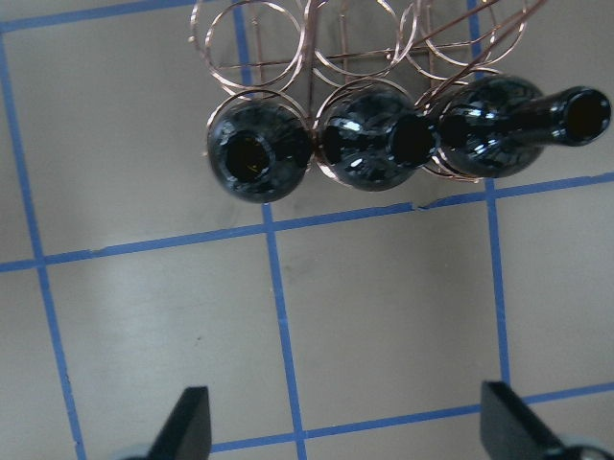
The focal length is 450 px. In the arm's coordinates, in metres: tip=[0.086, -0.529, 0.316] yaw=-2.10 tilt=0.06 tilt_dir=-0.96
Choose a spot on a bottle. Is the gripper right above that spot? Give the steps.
Bottle: at (497, 122)
Where the gripper would land: (313, 267)
Offset right in the picture ≈ 0.112 m
Offset up in the picture ≈ 0.117 m
Picture right, in the arm's axes = (cos(yaw), sin(yaw)) = (cos(-2.10), sin(-2.10)) = (-0.505, -0.863)
Picture up, in the arm's axes = (-sin(yaw), cos(yaw)) = (0.863, -0.505)
Move = offset right × picture right + offset up × picture up = 0.112 × (-0.505, -0.863) + 0.117 × (0.863, -0.505) = (0.044, -0.156) m
Target = tip + move = (0.086, -0.529) + (0.044, -0.156) = (0.130, -0.685) m
Distance to move = √(0.044² + (-0.156)²) = 0.162 m
Lined up (within 0.02 m)? 0.162 ≥ 0.02, so no
